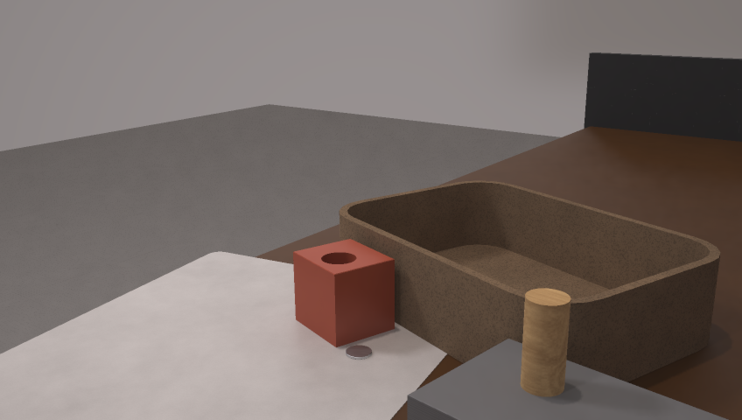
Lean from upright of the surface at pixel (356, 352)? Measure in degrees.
89°.
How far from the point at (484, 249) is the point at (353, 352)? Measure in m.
0.254 metres.
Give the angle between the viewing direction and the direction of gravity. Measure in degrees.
74°.
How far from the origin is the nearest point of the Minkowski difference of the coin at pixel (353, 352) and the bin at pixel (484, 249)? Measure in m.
0.044 metres.
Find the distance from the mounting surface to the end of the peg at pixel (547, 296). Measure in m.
0.054 metres.
